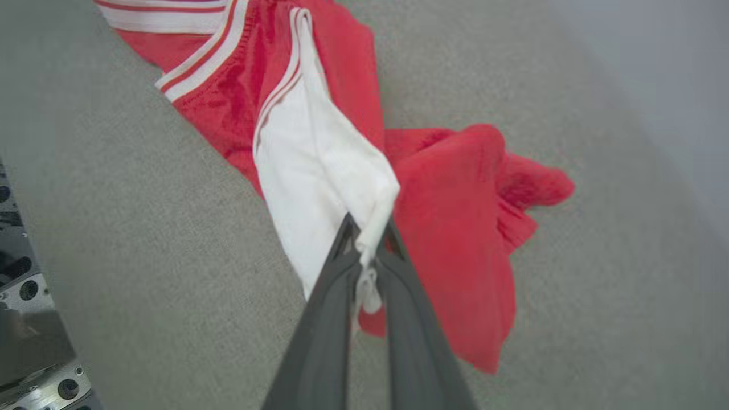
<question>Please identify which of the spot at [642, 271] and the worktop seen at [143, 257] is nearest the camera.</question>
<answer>worktop seen at [143, 257]</answer>
